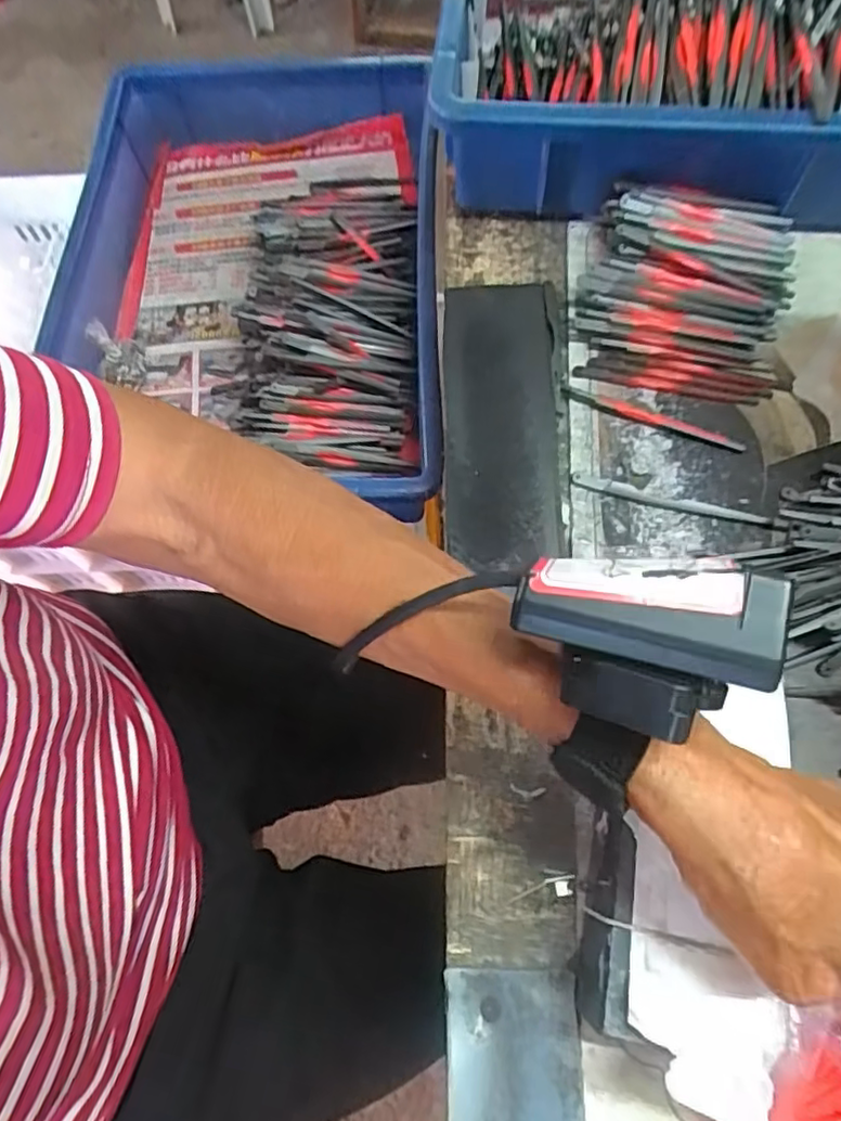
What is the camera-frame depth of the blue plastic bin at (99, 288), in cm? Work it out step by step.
Opposite edges: (405, 55), (408, 523)
Physical span across the view ≈ 36.8 cm
Apparent span = √((408 − 405)² + (523 − 55)²) = 468 px
Focal length ≈ 660 px
Depth = focal length × physical span / apparent span = 660 × 36.8 / 468 = 51.9 cm
